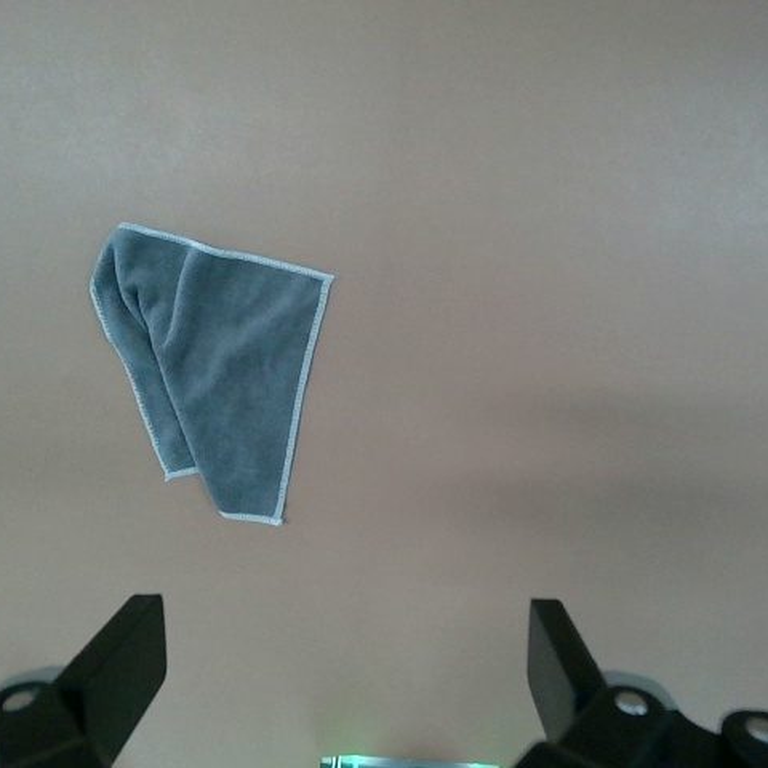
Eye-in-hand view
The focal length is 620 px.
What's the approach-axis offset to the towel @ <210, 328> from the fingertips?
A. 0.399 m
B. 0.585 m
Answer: A
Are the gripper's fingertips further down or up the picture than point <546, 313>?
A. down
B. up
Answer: A
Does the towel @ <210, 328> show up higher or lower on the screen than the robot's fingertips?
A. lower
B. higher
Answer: B
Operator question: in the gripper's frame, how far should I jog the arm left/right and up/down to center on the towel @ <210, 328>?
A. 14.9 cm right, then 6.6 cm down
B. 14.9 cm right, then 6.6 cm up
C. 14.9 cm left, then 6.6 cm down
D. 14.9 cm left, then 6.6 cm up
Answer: D
